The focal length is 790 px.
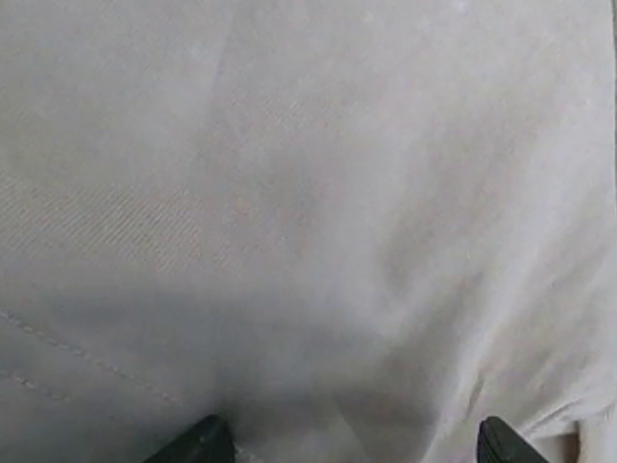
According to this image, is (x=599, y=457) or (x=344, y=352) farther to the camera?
(x=599, y=457)

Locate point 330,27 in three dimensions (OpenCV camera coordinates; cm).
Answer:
(0.4, -3.7, 15.1)

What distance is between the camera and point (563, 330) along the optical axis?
7.82 inches

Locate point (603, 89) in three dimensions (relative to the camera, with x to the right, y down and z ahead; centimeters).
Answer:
(7.1, -3.4, 18.9)

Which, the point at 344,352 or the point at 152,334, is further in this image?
the point at 344,352

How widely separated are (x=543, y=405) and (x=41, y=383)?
0.405 feet

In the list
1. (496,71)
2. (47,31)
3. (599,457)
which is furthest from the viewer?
(599,457)

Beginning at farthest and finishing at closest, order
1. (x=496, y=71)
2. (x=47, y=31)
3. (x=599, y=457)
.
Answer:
(x=599, y=457), (x=496, y=71), (x=47, y=31)

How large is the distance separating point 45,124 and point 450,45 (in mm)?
81

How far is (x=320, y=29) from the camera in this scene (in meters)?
0.15

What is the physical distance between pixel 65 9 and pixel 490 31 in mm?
86

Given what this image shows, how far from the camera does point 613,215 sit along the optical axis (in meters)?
0.20

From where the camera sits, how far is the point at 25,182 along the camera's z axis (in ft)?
0.43

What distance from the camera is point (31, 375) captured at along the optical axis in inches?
5.35

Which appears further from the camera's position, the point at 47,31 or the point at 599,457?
the point at 599,457

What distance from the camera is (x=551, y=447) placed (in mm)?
207

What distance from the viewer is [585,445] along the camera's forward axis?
21.1 cm

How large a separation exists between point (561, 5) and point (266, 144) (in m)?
0.08

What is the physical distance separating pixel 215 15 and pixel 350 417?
0.283 feet

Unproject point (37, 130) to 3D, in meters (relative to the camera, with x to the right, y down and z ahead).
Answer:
(-0.042, -0.015, 0.130)

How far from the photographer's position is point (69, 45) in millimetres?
129

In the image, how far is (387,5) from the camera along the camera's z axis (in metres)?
0.16

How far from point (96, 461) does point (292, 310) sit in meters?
0.05
